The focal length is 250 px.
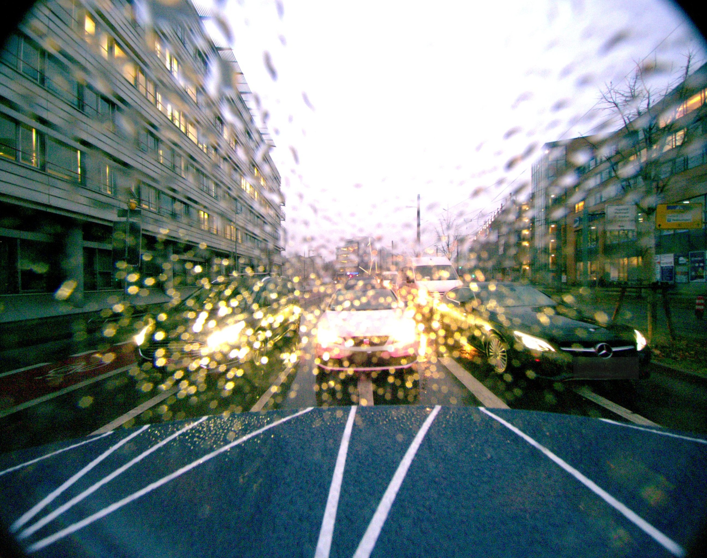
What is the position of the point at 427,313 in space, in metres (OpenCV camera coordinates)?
(2.77, 1.19, 9.42)

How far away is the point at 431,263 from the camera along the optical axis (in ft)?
36.1

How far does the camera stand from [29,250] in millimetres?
10157

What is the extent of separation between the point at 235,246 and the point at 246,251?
125 inches

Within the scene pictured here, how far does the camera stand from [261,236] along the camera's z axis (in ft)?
115

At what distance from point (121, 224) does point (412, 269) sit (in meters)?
12.8

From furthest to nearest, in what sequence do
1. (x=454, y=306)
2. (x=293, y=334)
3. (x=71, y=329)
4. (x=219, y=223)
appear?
(x=219, y=223) > (x=71, y=329) > (x=293, y=334) > (x=454, y=306)

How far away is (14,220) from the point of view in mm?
9586

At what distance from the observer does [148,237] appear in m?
15.1

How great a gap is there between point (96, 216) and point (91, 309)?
4298 millimetres

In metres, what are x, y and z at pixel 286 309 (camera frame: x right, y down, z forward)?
(-1.72, 0.71, 6.27)

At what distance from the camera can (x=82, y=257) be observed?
37.1 feet

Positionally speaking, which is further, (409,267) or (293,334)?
(409,267)

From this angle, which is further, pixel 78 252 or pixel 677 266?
pixel 677 266

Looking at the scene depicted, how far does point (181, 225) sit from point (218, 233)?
5678 millimetres

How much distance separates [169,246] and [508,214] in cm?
8107

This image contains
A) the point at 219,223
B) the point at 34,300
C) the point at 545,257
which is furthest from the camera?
the point at 545,257

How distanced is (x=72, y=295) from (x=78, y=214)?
352 cm

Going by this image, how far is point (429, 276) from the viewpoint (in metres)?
11.5

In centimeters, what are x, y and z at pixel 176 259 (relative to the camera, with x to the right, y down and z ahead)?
(-1346, -166, 1874)

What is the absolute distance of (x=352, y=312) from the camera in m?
6.05

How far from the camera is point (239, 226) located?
28.0 meters

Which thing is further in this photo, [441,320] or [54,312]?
[54,312]
